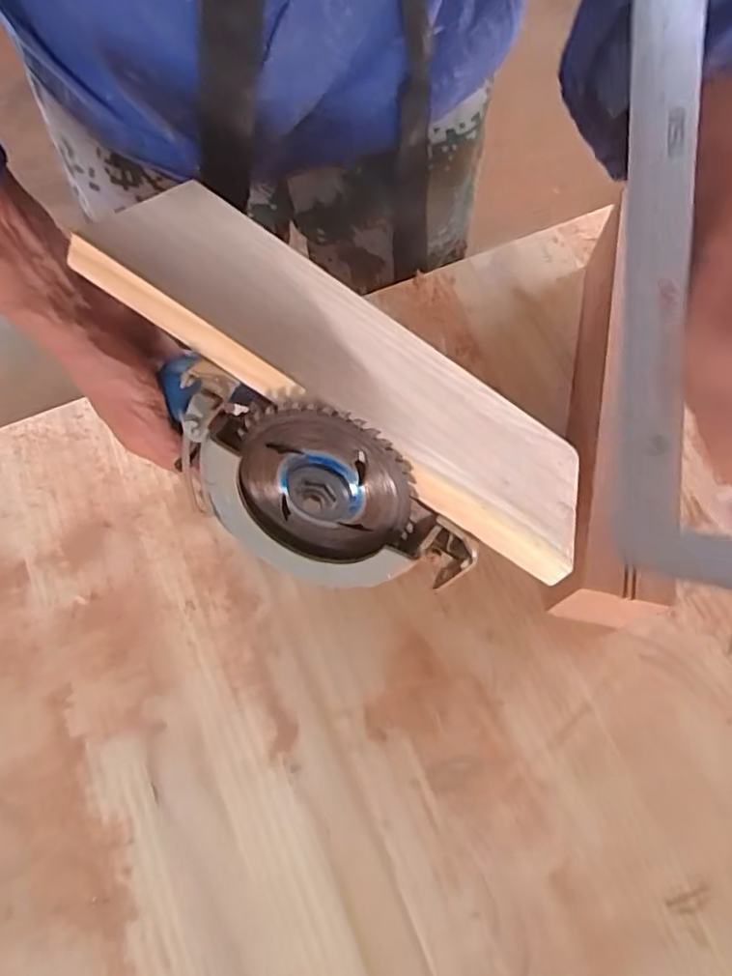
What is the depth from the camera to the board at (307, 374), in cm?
34.7
